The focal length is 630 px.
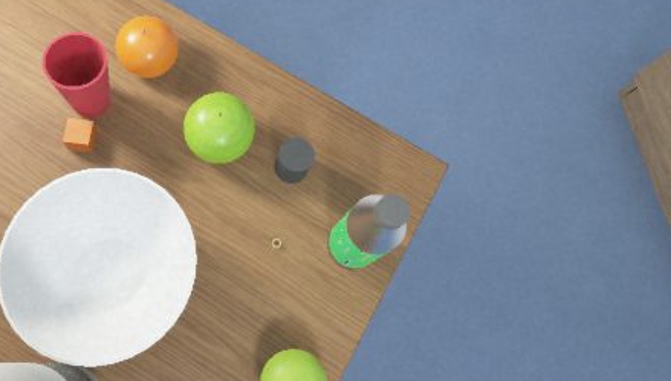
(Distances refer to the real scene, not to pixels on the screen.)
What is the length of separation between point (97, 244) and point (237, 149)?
0.188 m

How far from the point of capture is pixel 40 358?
641 millimetres

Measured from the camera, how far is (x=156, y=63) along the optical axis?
697 mm

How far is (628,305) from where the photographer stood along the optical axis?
5.245 ft

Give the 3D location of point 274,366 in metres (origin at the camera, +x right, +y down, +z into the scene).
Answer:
(-0.064, 0.173, 0.639)

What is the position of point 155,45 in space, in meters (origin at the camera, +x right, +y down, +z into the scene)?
(-0.207, -0.165, 0.688)

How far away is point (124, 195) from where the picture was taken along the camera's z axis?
2.173 feet

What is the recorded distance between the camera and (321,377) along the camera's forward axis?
0.645m

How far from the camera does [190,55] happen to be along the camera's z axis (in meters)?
0.761

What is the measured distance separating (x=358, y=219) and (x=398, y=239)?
42mm

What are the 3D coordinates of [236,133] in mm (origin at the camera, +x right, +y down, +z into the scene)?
(-110, -62, 676)

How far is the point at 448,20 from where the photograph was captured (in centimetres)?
171.8

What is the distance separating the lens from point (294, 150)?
27.72 inches

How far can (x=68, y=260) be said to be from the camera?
66.4 centimetres
